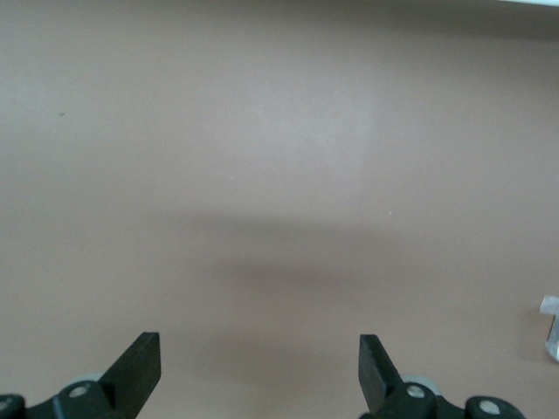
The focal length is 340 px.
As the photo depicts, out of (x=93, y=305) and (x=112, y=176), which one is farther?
(x=93, y=305)

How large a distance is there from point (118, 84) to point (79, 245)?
0.294 meters

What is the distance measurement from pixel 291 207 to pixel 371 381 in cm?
45.8

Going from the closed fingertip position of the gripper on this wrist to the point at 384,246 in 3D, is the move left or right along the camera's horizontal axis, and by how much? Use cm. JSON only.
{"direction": "right", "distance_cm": 18.6}

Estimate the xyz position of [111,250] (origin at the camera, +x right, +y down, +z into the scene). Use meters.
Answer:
(-0.308, 0.066, 0.607)

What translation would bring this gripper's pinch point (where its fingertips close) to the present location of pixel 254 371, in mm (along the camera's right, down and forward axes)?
(-41, 233, 465)

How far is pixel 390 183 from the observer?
56.4 centimetres

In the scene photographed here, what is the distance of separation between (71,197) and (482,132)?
0.709 metres

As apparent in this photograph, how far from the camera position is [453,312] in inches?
23.33

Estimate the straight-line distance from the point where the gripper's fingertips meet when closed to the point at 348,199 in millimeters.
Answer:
434

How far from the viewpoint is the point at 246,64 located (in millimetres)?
547

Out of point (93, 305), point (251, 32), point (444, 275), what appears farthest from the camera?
point (93, 305)

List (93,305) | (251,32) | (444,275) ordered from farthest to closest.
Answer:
(93,305) → (444,275) → (251,32)

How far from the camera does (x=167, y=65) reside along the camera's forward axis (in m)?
0.553

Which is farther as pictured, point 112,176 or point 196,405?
point 196,405

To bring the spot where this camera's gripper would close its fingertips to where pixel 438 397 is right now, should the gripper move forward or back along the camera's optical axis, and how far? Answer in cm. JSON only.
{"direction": "back", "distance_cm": 5.8}

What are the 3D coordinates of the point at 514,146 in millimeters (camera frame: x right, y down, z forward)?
(378, -109, 545)

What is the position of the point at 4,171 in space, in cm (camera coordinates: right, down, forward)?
(-49.1, -7.4, 59.5)

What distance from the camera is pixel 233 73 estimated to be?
0.550 m

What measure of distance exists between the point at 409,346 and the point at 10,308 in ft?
2.448

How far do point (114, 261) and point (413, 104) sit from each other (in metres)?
0.582

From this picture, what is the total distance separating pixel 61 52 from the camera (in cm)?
55.8

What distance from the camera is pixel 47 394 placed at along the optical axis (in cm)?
65.9

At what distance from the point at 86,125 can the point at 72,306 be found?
33.6 cm

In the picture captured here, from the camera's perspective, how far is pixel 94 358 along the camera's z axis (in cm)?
64.2

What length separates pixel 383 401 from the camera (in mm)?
112

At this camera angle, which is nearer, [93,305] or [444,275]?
[444,275]
